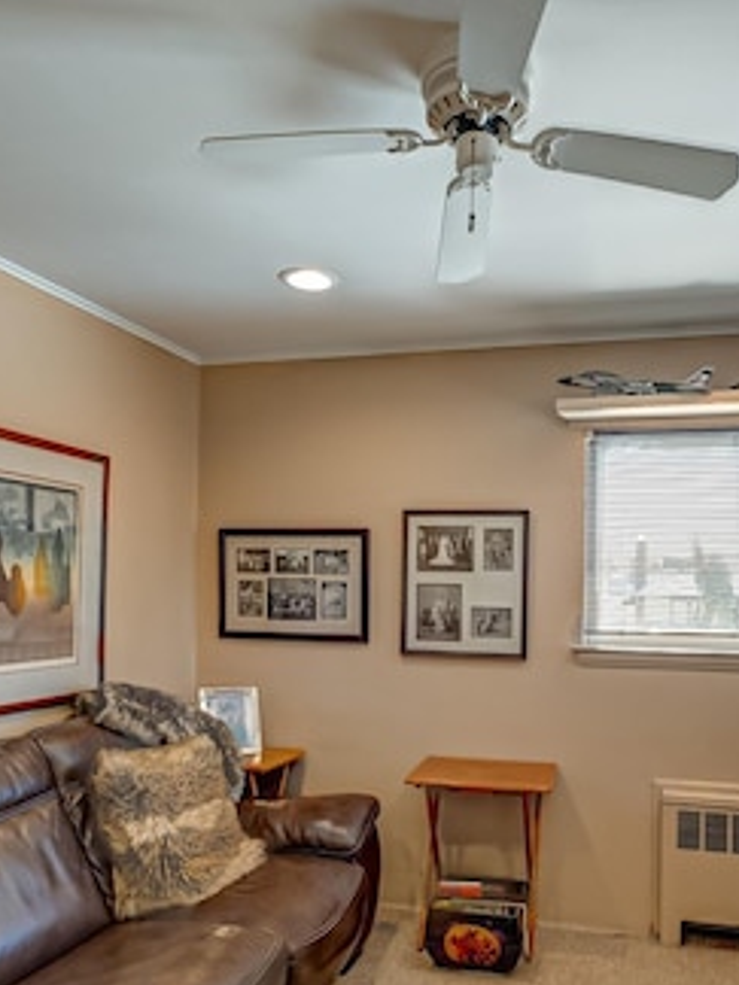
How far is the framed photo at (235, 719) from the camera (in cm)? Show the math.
Opposite edges: (243, 685), (243, 757)
Physical size: about 31.4 cm
Apparent size = 757 - 685 = 72 px
Focal length: about 770 px
Depth = focal length * physical size / apparent size = 770 * 31.4 / 72 = 335.8 cm
